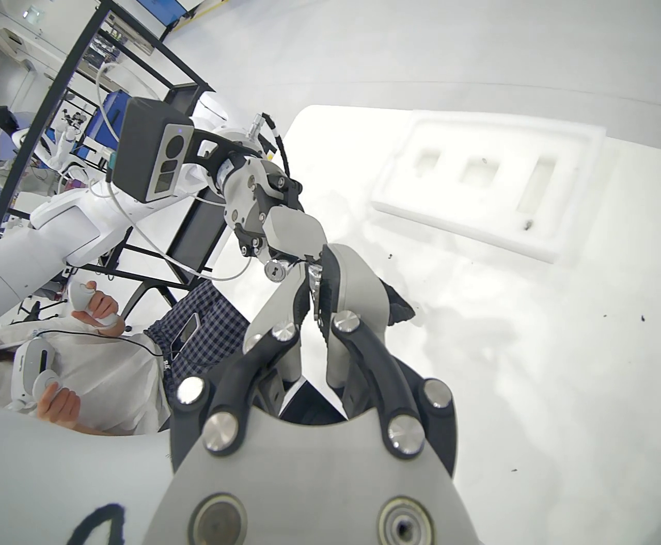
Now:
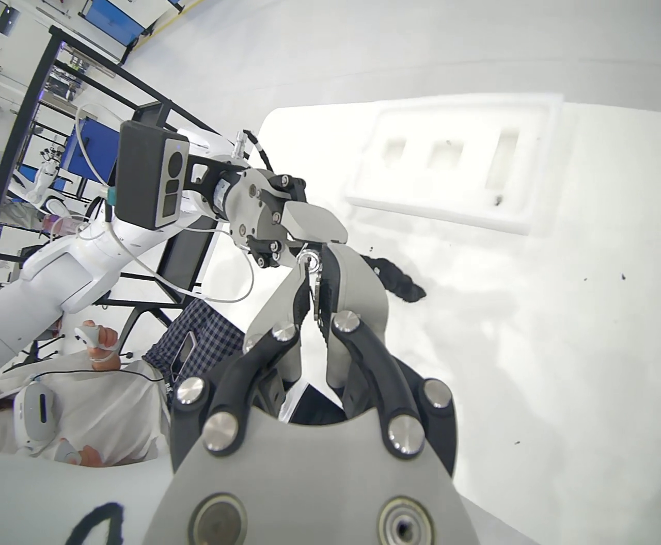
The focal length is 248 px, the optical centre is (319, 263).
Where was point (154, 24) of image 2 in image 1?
[196, 8]
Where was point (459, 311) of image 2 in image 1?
[473, 331]
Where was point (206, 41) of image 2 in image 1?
[246, 30]
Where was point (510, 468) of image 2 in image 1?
[503, 495]
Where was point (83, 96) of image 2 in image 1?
[117, 70]
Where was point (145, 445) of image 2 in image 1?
[138, 416]
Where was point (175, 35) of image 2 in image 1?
[215, 21]
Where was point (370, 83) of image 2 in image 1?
[405, 91]
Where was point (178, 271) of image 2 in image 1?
[191, 252]
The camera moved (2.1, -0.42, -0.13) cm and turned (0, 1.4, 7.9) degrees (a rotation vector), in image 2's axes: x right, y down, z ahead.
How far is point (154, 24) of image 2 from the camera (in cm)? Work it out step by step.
In image 1: (196, 8)
Lens distortion: too large to triangulate
Depth by eye ≈ 359.1 cm
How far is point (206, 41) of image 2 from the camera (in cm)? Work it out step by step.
In image 1: (246, 30)
Lens distortion: too large to triangulate
Depth by eye ≈ 243.2 cm
